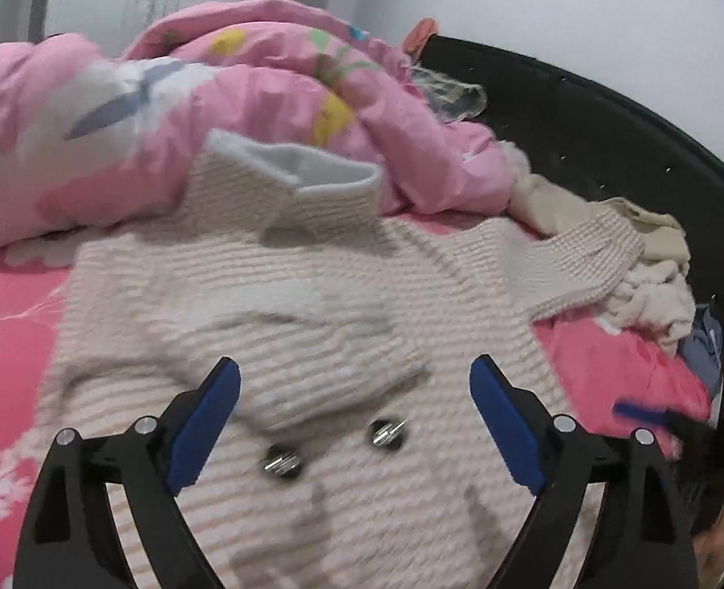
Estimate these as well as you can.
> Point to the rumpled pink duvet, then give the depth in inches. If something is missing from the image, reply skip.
column 198, row 101, 11.5 inches
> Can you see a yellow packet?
no
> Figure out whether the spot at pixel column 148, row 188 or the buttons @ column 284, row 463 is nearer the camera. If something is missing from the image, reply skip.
buttons @ column 284, row 463
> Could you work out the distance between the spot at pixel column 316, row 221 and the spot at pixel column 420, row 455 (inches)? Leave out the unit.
11.4
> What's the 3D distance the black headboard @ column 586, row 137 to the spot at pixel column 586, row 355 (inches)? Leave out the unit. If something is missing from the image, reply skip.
26.1
